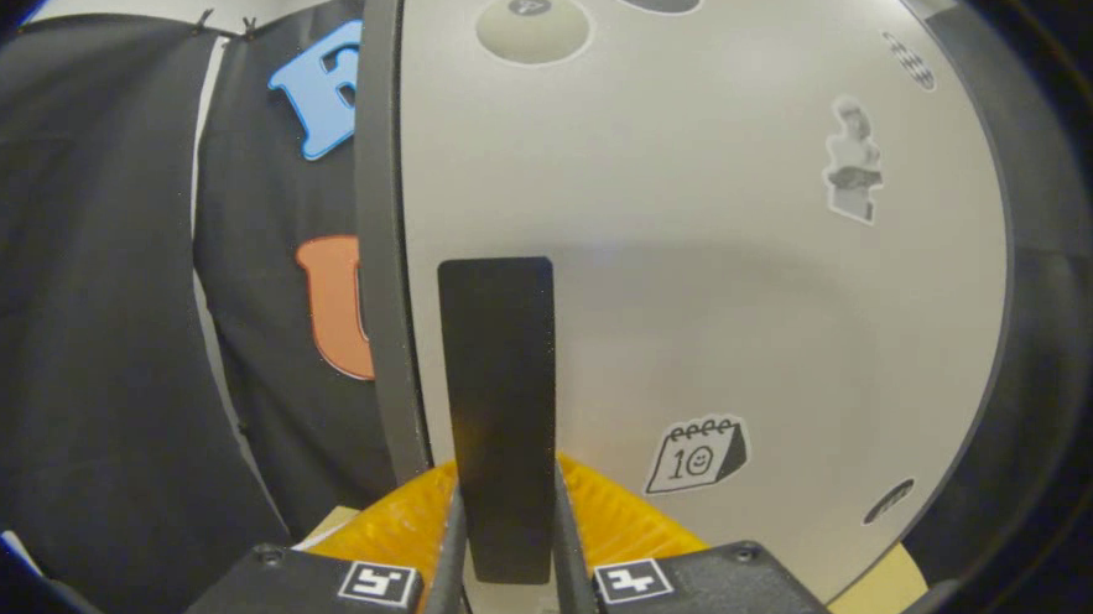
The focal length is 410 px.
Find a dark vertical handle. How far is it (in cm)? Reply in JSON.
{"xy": [498, 290], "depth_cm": 10.7}
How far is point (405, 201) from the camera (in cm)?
14.3
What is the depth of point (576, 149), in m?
0.13
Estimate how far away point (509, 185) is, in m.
0.14
